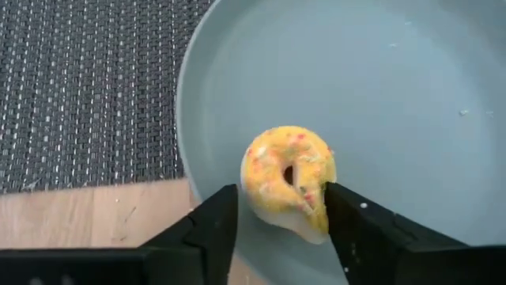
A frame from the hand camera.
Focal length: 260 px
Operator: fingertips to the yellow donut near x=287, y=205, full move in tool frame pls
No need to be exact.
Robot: About 0 centimeters to the right, 0 centimeters down and 1 centimeter back.
